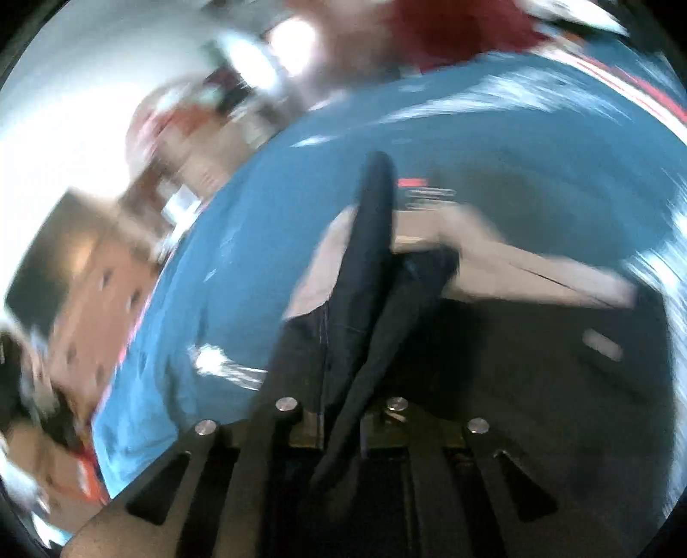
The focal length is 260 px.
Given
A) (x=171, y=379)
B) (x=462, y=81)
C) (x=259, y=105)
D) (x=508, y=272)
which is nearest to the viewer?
(x=508, y=272)

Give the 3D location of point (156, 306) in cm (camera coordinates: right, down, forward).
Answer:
(-45.5, 4.9, 53.1)

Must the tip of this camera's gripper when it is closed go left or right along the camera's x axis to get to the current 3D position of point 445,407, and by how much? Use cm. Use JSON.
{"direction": "right", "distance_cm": 7.2}

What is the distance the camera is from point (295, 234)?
1.317ft

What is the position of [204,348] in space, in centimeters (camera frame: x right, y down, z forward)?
(-21.2, 9.4, 35.8)

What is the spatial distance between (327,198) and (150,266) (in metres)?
1.206

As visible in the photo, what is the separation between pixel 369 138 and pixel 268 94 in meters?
1.773

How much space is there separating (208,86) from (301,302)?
6.489 ft

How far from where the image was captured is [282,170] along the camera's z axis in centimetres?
60.5

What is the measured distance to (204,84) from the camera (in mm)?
1280

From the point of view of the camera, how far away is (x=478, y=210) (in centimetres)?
25.2

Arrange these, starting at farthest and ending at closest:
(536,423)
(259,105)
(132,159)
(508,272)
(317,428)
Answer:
(259,105) → (132,159) → (508,272) → (536,423) → (317,428)

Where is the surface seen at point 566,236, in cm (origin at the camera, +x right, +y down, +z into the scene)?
(21.2, -4.7, 18.0)

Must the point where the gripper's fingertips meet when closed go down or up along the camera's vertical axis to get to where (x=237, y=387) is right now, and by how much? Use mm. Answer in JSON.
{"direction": "down", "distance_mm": 83}

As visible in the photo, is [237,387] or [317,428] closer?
[317,428]

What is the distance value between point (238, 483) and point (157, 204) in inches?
70.42

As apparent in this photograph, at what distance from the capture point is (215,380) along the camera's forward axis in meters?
0.306

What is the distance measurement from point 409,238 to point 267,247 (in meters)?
0.241

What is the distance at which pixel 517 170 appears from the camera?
0.253m

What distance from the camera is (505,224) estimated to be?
0.226m

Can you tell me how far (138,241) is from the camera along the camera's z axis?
3.981ft

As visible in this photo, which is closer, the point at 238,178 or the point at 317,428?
the point at 317,428

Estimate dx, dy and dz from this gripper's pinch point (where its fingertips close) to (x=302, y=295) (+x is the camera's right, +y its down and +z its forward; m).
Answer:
(-0.047, -0.026, 0.177)

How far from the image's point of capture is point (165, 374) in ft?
1.196

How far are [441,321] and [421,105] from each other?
1.824ft

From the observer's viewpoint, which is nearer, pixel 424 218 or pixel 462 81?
pixel 424 218

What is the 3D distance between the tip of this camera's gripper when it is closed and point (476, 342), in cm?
11.3
